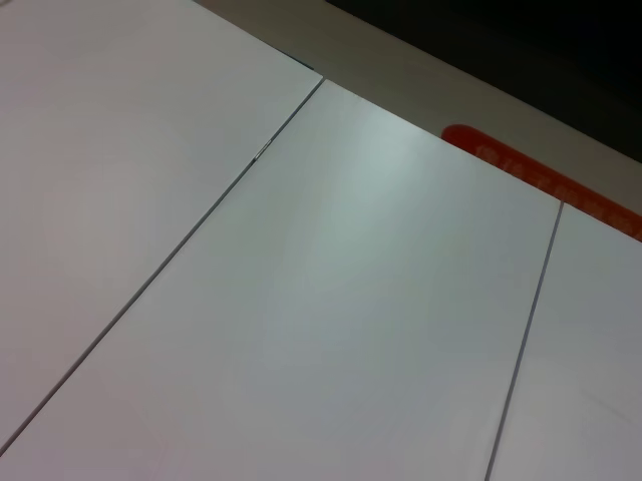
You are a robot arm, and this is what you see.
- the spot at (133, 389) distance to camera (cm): 56
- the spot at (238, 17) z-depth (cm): 206
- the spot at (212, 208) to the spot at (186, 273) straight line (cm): 9
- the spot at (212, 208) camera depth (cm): 70
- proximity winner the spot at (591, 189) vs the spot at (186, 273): spot at (186, 273)
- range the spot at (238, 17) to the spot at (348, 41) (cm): 39
